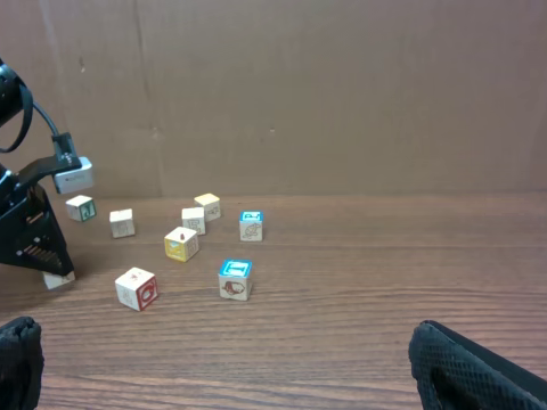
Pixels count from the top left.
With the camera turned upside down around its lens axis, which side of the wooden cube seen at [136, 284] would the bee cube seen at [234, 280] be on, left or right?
Left

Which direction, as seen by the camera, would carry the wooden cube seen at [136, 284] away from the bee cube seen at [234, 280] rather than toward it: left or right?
Left

